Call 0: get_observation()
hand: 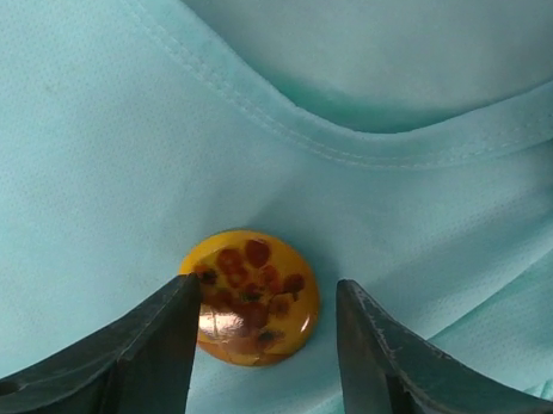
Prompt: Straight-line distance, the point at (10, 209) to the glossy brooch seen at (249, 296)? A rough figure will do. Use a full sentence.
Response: The direct distance between the point at (10, 209) and the glossy brooch seen at (249, 296) works out to 0.07 meters.

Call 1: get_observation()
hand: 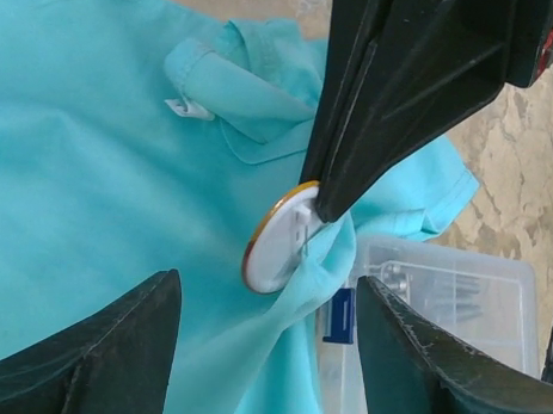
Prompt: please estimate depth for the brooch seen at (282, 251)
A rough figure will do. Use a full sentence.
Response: In this image, the depth of the brooch seen at (282, 251) is roughly 0.17 meters.

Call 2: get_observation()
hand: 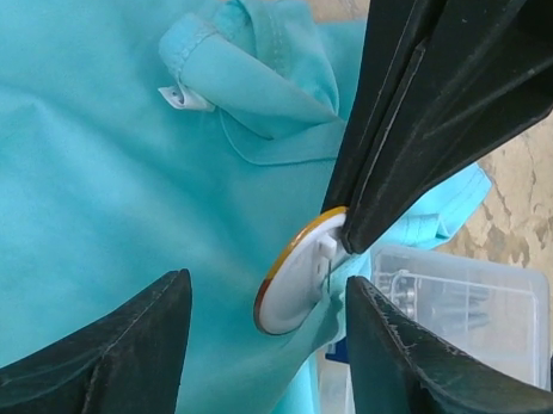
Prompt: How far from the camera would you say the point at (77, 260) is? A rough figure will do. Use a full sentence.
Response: The camera is separated from the point at (77, 260) by 0.20 meters.

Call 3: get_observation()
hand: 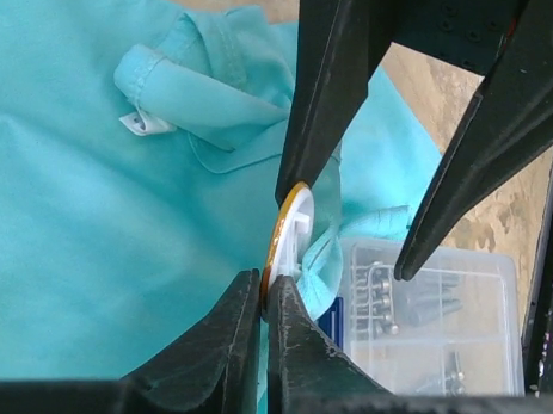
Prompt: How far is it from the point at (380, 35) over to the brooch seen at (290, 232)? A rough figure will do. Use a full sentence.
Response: The distance from the point at (380, 35) to the brooch seen at (290, 232) is 0.07 meters.

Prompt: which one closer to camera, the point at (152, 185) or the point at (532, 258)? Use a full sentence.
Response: Looking at the point at (152, 185) and the point at (532, 258), what sits nearer the lens is the point at (152, 185).

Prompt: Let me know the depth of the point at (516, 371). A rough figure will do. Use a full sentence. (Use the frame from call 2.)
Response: The photo places the point at (516, 371) at a depth of 0.28 meters.

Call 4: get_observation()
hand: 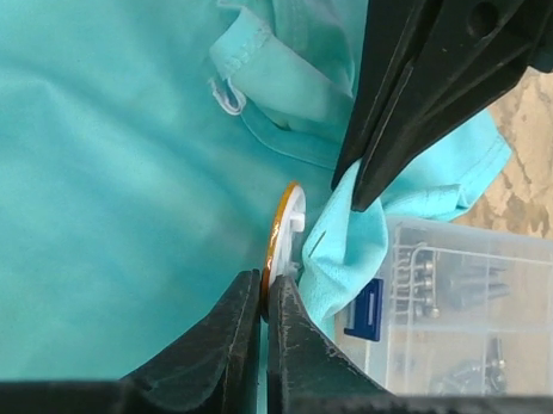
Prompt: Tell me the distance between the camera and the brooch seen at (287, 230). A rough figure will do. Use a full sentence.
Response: The camera is separated from the brooch seen at (287, 230) by 0.15 meters.

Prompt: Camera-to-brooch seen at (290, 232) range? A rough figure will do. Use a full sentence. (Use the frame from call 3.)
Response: Looking through the camera, the brooch seen at (290, 232) is about 0.15 meters away.

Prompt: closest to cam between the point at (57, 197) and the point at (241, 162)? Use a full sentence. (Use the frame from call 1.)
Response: Out of the point at (57, 197) and the point at (241, 162), closest to the camera is the point at (57, 197).

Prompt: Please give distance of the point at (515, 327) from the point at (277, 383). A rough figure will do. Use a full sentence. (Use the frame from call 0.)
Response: distance from the point at (515, 327) to the point at (277, 383) is roughly 0.08 meters

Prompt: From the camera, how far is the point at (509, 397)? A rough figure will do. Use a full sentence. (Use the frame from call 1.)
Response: Judging by eye, the point at (509, 397) is 0.07 meters from the camera.

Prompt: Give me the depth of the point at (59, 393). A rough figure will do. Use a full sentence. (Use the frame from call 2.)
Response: The distance from the camera to the point at (59, 393) is 0.07 meters.

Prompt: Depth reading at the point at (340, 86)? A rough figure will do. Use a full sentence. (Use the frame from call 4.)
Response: The point at (340, 86) lies at roughly 0.23 meters from the camera.

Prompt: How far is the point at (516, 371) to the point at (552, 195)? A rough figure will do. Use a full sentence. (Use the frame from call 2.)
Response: The straight-line distance between the point at (516, 371) and the point at (552, 195) is 0.17 meters.

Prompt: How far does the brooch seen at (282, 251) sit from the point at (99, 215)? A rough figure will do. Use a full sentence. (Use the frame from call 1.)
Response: The distance of the point at (99, 215) from the brooch seen at (282, 251) is about 0.10 meters.

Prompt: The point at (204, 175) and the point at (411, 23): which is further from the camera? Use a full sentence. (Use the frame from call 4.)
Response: Between the point at (411, 23) and the point at (204, 175), the one that lies farther from the camera is the point at (204, 175).

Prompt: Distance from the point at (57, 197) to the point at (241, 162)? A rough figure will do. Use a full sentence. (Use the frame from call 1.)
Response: Measured point to point, the point at (241, 162) and the point at (57, 197) are 0.09 meters apart.

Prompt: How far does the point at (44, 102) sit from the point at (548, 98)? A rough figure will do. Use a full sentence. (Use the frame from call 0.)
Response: The estimated distance from the point at (44, 102) to the point at (548, 98) is 0.13 meters.

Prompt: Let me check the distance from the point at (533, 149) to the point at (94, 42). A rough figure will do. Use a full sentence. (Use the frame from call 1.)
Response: The 3D distance between the point at (533, 149) and the point at (94, 42) comes to 0.34 meters.

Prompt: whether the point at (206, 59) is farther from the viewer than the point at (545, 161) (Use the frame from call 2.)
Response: No

